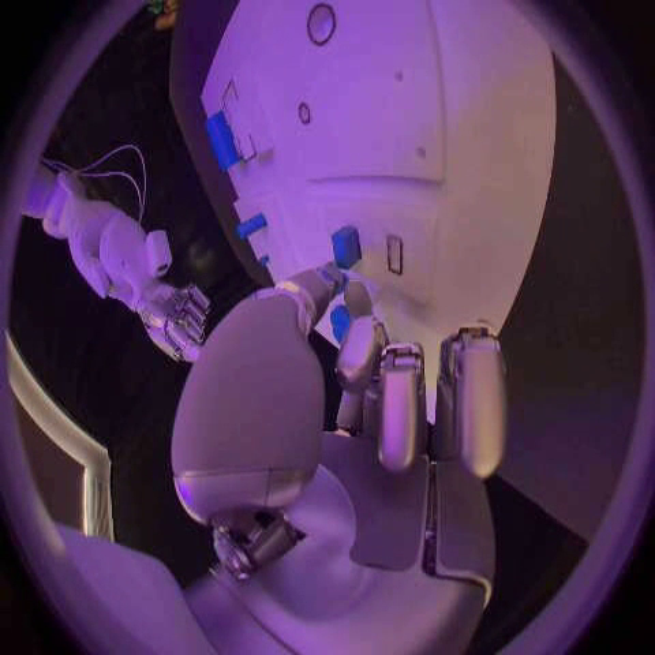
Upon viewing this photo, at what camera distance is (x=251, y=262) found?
1.659 ft

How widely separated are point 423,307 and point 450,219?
2.45 inches

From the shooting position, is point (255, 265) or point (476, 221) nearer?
point (476, 221)

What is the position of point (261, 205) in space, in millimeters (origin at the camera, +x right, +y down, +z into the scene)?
(-101, -141, 235)

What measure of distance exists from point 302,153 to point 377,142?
0.076m

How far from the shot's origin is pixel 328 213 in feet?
0.502

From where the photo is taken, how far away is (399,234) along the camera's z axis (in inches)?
4.50

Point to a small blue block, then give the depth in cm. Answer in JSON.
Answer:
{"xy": [348, 246], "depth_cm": 13.5}

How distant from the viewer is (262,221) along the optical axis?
8.95 inches

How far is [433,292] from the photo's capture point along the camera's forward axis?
0.393 feet

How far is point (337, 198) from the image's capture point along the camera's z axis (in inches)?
5.35

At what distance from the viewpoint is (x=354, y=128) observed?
0.087m

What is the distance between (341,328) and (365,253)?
10.2cm

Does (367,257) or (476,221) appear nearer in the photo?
(476,221)

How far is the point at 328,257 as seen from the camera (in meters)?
0.190

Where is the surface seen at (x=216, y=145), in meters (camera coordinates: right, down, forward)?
(-0.149, -0.189, 0.167)

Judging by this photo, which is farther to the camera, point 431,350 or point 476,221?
point 431,350

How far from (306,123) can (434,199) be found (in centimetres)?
10.3
